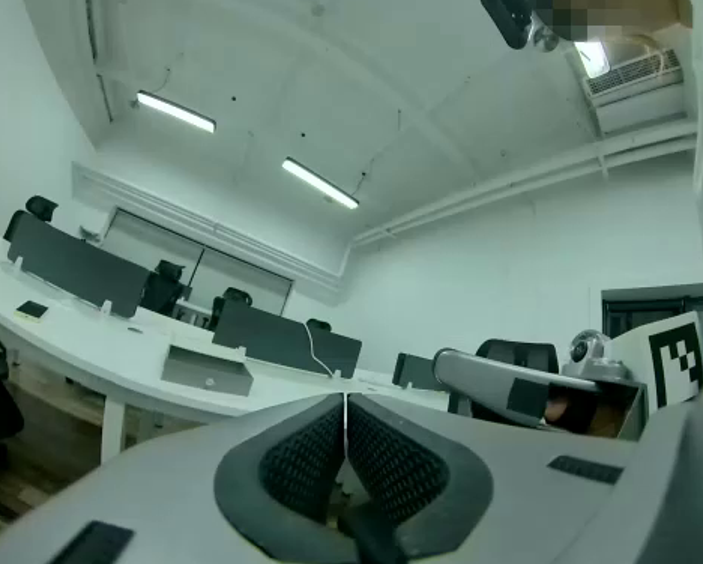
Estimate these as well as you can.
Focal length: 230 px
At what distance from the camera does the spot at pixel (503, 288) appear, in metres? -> 2.07 m
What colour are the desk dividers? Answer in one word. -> Grey
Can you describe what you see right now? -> I see a tilted view of an office with white desks, dark dividers, office chairs and ceiling lights, with my gripper's dark fingers in the foreground.
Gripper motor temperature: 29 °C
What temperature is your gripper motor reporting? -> My gripper motor is reporting 29 °C.
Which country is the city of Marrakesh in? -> Morocco
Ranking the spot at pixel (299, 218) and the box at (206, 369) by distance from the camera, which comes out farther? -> the spot at pixel (299, 218)
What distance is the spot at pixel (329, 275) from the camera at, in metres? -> 4.16 m
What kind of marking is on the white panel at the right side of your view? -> It has a black and white square pattern that looks like a fiducial marker.
